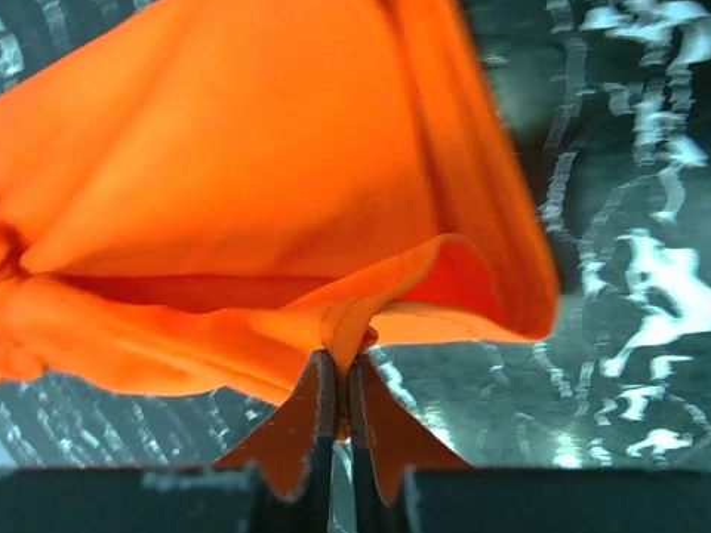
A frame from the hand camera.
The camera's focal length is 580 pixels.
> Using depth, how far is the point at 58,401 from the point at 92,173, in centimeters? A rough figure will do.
35 centimetres.
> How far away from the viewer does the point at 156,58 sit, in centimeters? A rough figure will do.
25 centimetres.
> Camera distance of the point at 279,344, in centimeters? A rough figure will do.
25 centimetres.
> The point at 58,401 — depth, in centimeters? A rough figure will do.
56 centimetres.
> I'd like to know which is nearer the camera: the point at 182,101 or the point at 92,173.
The point at 182,101.
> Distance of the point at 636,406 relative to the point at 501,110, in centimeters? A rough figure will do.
12 centimetres.
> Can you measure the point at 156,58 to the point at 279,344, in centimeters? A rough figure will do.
13 centimetres.
